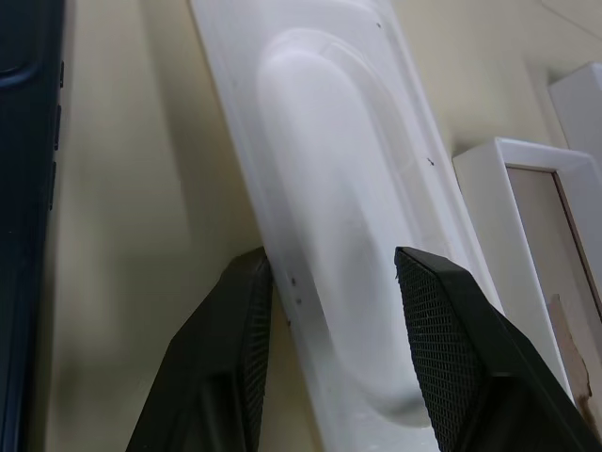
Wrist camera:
Ranking the spot at pixel (581, 159) and the spot at pixel (299, 338) by depth, the farther comes out as the spot at pixel (581, 159).
Ranking the spot at pixel (362, 45) and the spot at pixel (451, 368) by depth, the farther comes out as the spot at pixel (362, 45).
distance from the spot at pixel (299, 338) to the spot at pixel (522, 296) is roughly ten centimetres
The depth of the spot at pixel (303, 31) is fourteen centimetres.
From the lens, the spot at pixel (522, 296) is about fourteen centimetres away.
